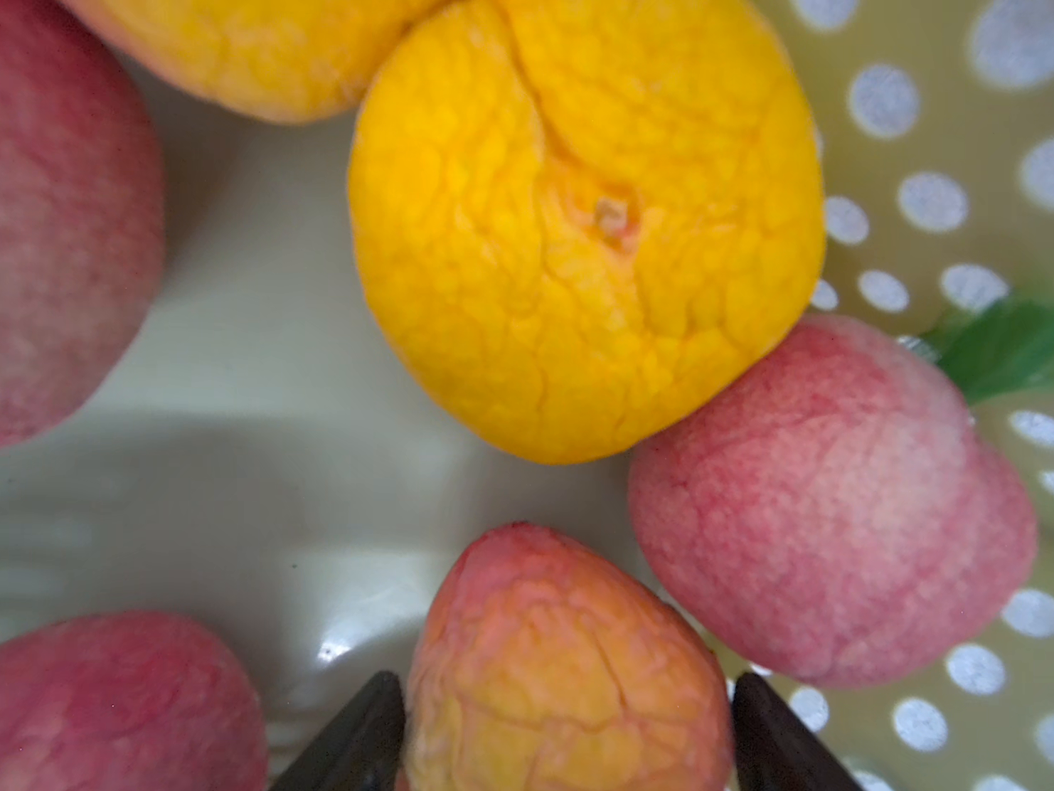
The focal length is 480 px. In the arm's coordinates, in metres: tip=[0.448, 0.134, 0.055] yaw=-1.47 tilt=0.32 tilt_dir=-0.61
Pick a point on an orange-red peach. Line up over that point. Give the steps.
Orange-red peach: at (567, 634)
Spot straight below the gripper: (573, 699)
Gap right in the picture ≈ -0.003 m
Gap up in the picture ≈ 0.020 m
Picture right, in the arm's axes = (cos(yaw), sin(yaw)) = (cos(-1.47), sin(-1.47)) = (0.101, -0.995)
Picture up, in the arm's axes = (-sin(yaw), cos(yaw)) = (0.995, 0.101)
Move = gap right · picture right + gap up · picture up = -0.003 · (0.101, -0.995) + 0.020 · (0.995, 0.101) = (0.020, 0.005) m
Goal = tip + move = (0.448, 0.134) + (0.020, 0.005) = (0.468, 0.139) m
Length of the move = √(0.020² + 0.005²) = 0.021 m
Lined up to begin with (within 0.02 m)? 0.021 ≥ 0.02, so no
